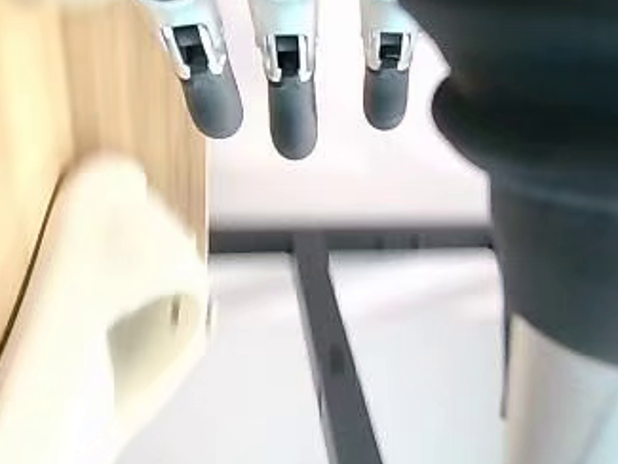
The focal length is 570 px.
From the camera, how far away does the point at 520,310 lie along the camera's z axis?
0.062 m

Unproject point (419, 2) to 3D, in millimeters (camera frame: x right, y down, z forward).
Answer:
(10, -22, 53)

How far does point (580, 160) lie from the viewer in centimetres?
4.7

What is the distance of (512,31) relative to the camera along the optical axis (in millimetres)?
46

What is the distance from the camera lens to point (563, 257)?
0.053m

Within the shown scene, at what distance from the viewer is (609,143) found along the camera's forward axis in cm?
4.5

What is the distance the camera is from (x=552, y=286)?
0.055 meters

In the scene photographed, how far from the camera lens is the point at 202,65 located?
0.135 metres

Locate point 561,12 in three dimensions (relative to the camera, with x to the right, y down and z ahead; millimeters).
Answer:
(20, -17, 43)

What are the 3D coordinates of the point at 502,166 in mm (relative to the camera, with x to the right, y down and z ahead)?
(18, -6, 52)

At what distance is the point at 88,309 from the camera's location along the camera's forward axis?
0.232 m

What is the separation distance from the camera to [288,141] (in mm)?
156
